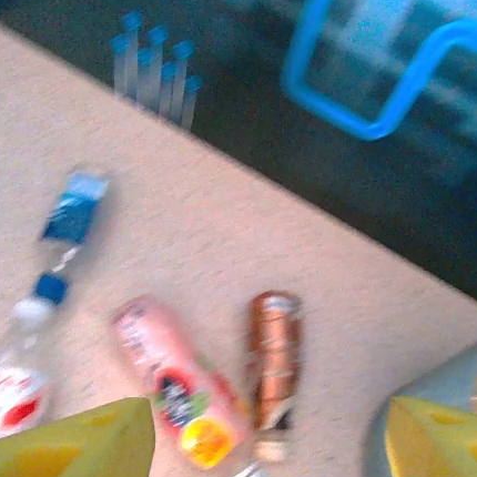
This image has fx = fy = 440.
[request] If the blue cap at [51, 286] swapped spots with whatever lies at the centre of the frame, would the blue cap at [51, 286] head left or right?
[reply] Right
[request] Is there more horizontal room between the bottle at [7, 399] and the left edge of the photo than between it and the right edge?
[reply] No
